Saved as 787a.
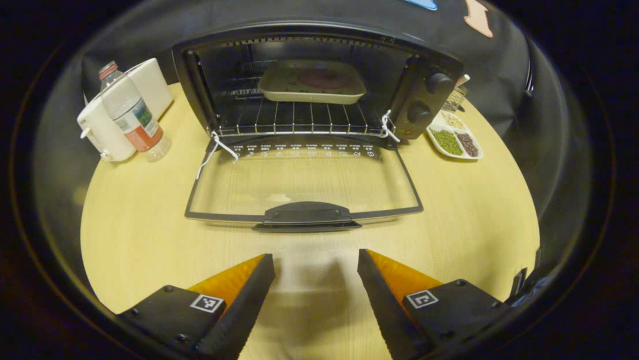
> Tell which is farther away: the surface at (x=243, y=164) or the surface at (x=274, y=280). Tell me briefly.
The surface at (x=243, y=164), it's more distant.
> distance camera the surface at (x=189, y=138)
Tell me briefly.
The depth is 27.1 cm.
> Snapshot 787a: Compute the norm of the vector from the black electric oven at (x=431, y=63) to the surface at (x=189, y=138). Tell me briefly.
40.1 cm or so.
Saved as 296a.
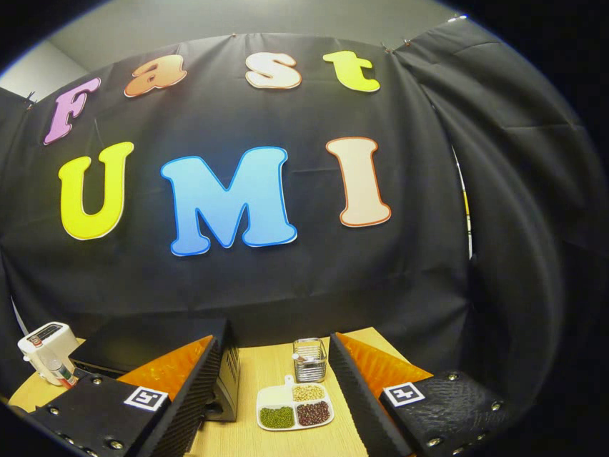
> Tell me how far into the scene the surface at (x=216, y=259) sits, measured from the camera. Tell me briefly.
54.7 cm from the camera.
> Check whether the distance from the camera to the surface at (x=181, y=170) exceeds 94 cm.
no
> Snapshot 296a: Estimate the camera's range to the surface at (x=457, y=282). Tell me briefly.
69.5 cm from the camera.
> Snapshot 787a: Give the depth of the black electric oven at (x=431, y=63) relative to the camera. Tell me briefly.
I'd estimate 14.6 cm.
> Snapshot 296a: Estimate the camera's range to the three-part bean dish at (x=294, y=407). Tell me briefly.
32.7 cm from the camera.
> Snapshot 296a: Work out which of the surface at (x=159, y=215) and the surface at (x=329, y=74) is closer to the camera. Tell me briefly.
The surface at (x=159, y=215) is in front.
